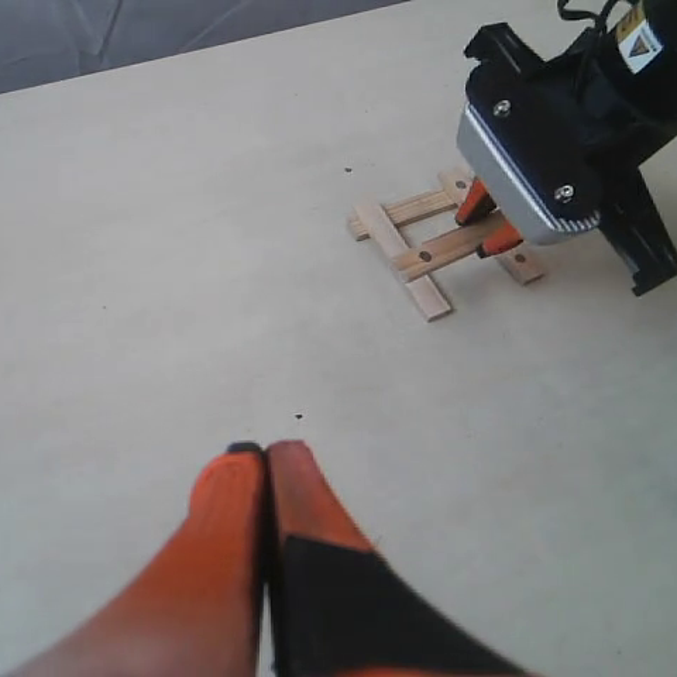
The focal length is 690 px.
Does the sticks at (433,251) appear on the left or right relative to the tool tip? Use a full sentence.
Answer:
To grasp the sticks at (433,251), the jaws have to slide right.
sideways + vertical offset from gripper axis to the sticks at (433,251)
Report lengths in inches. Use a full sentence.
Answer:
It's 4 inches right and 2 inches down in the gripper's frame.
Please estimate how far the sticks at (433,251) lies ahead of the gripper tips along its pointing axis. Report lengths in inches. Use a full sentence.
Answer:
The remaining forward travel before the fingers are even with the sticks at (433,251) is 13 inches.
